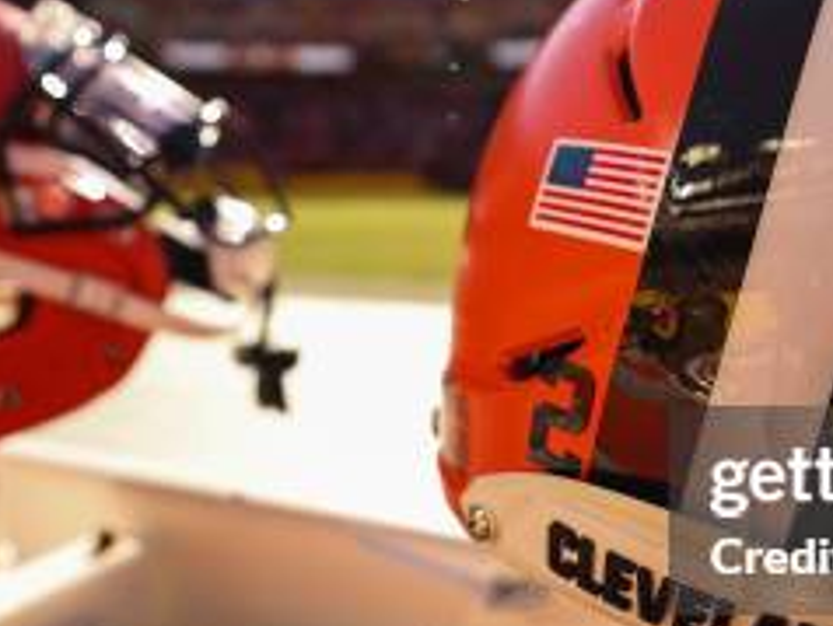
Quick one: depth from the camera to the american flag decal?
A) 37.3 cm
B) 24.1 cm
A
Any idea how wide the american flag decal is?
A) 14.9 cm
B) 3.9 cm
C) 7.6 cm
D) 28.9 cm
B
